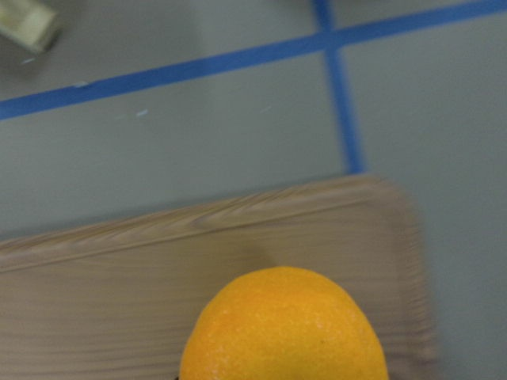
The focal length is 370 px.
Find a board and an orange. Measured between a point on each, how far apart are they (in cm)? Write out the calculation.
Board: pixel (119, 277), depth ≈ 17.9 cm
Orange: pixel (285, 328), depth ≈ 13.4 cm
Gap in the image plane ≈ 7.8 cm
Depth gap = 17.9 − 13.4 = 4.5 cm
Distance = √(gap in the image plane² + depth gap²) = √(7.8² + 4.5²) = 9.0 cm
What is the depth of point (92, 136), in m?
0.20
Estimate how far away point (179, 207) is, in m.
0.20
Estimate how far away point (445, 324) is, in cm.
20.0
